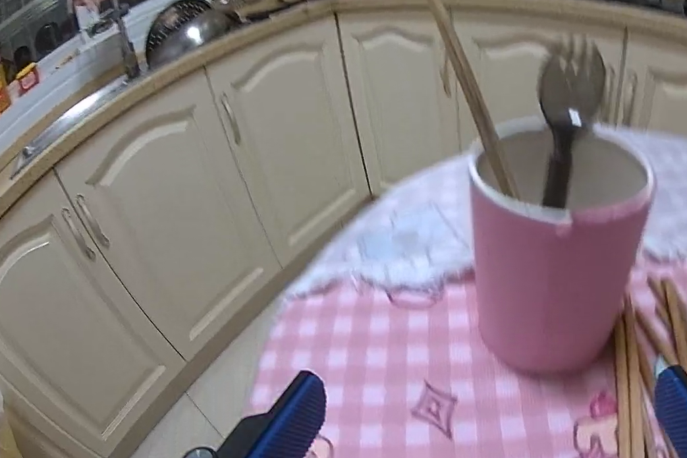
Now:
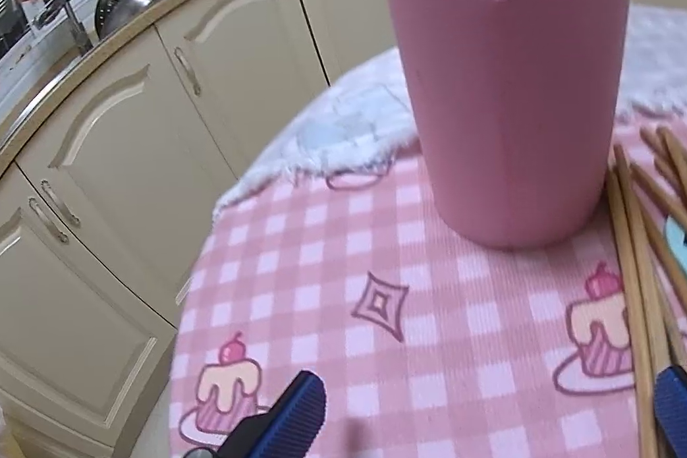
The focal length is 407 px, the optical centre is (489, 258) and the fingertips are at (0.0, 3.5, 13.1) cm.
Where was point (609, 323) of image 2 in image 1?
[604, 437]
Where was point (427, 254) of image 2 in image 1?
[472, 372]
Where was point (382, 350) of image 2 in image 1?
[435, 444]
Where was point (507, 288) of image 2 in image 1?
[531, 405]
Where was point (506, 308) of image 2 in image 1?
[530, 420]
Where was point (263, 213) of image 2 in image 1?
[330, 312]
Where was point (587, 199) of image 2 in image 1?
[598, 342]
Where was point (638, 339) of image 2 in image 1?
[624, 452]
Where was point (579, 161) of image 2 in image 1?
[597, 323]
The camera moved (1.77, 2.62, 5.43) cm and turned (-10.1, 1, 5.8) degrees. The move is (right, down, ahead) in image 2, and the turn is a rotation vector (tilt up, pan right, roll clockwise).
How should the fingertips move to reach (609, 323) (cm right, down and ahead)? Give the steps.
In image 1: (604, 437)
Lens distortion: too large to triangulate
Depth by eye ~ 14.6 cm
Right of the camera ~ 4.5 cm
Down from the camera ~ 2.4 cm
Offset = (right, down, depth) - fingertips = (4.5, 2.4, 14.6) - (0.0, 3.5, 13.1) = (4.5, -1.1, 1.5) cm
Between the fingers? no
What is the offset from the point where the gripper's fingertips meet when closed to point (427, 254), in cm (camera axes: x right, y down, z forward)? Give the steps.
In image 1: (472, 372)
Lens distortion: small
Corrected for the turn = (472, 372) rotated by (10.1, -1, -5.8) degrees = (473, 299)
Disparity in x = 473 - 427 = 46 px
Pixels from centre = 473 - 489 = -16 px
Depth = (focal length * move right - pixels from centre * move ahead) / disparity = (407 * 1.77 - (-16) * 5.43) / 46 = (720.39 - (-86.88)) / 46 = 807.27 / 46 = 17.5 cm
Right of the camera = (x - centre x) * depth / focal length = (427 - 489) * 17.5 / 407 = -2.7 cm
Down from the camera = (y - centre y) * depth / focal length = (254 - 258) * 17.5 / 407 = -0.2 cm
Offset = (right, down, depth) - fingertips = (-2.7, -0.2, 17.5) - (0.0, 3.5, 13.1) = (-2.7, -3.7, 4.4) cm
Between the fingers? no
